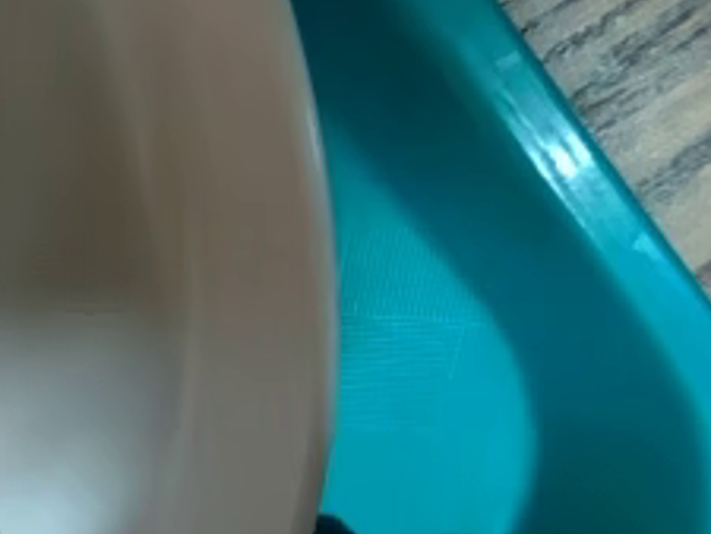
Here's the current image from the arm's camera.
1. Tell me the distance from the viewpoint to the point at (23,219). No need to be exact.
8 cm
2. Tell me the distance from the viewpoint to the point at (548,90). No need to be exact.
7 cm
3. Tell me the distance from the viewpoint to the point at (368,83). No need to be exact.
8 cm
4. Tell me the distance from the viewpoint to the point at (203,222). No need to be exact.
8 cm
